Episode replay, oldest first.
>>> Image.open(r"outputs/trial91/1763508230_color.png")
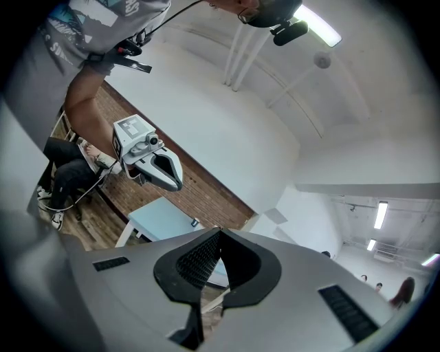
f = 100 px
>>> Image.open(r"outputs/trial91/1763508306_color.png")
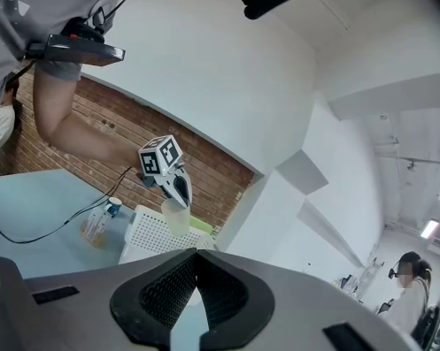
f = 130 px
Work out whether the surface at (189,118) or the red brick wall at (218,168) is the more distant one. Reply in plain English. It would be the red brick wall at (218,168).
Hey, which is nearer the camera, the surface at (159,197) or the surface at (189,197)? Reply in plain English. The surface at (189,197) is closer.
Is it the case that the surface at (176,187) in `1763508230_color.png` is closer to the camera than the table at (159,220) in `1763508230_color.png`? yes
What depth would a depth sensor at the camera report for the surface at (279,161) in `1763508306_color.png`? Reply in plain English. About 855mm.
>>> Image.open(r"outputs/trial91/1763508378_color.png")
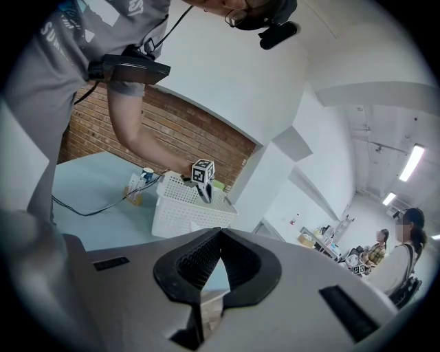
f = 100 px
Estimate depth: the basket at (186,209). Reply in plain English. 339mm from the camera.
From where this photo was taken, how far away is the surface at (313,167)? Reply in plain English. Approximately 1087mm.
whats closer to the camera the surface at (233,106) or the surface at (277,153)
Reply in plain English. The surface at (233,106), it seems.
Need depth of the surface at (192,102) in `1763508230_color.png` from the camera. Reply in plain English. Roughly 1300mm.
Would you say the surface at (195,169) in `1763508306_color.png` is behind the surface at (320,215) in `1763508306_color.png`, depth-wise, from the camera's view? no
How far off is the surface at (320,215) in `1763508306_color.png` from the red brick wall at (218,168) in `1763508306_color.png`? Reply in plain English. roughly 1175mm
